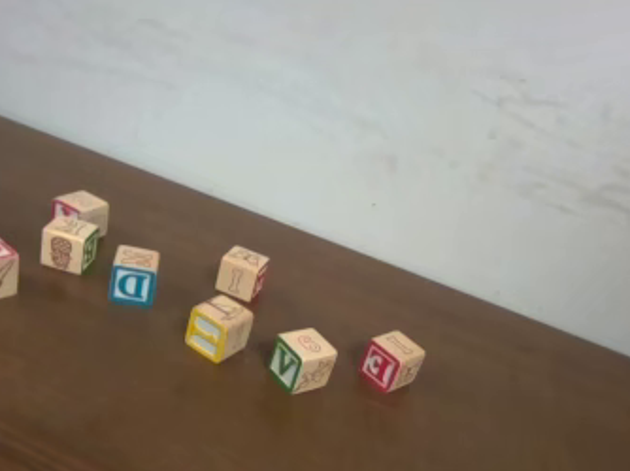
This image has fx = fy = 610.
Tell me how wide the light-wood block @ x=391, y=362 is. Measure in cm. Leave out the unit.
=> 3.9
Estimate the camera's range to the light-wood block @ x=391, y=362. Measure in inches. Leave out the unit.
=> 16.7
